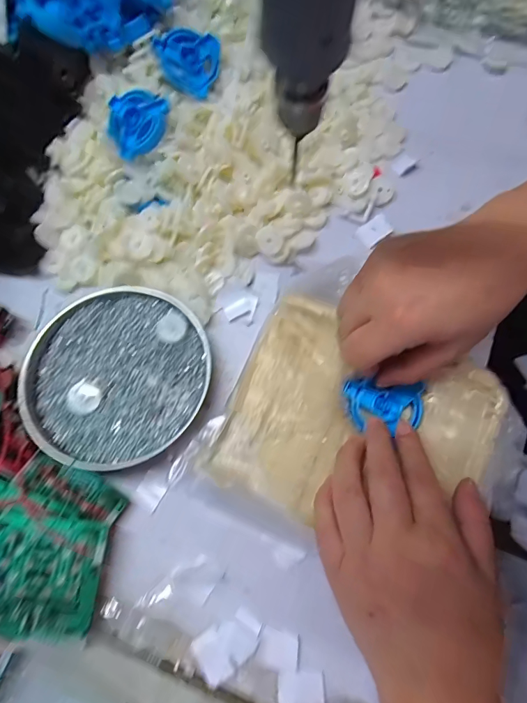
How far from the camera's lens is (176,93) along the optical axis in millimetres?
347

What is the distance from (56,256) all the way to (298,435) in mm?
255

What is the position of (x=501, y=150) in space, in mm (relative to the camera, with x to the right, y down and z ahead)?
(217, -183, 367)

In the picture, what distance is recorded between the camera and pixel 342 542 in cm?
23.1

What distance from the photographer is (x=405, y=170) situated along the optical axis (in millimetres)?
365

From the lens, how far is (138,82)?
0.345 m

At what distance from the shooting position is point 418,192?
1.187 ft

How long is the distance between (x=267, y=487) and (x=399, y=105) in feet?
1.200

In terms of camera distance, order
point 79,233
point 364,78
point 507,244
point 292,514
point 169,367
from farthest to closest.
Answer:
point 364,78 → point 79,233 → point 169,367 → point 292,514 → point 507,244

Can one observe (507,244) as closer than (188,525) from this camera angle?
Yes

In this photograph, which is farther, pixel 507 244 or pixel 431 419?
pixel 431 419

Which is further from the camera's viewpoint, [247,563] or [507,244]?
[247,563]

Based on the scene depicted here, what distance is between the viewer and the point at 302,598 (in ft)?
0.916

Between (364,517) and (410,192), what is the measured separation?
0.281m

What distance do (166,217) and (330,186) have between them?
144mm

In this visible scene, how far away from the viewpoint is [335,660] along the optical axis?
269mm

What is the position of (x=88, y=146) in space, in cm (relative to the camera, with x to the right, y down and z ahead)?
(-15.4, -18.1, 35.6)

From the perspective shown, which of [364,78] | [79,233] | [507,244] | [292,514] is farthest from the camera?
[364,78]

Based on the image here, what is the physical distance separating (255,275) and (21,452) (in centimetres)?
21.9

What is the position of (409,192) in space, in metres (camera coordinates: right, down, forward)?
(0.131, -0.142, 0.361)

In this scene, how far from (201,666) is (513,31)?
2.003ft

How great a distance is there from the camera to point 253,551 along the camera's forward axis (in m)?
0.288

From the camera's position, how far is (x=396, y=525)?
222 millimetres
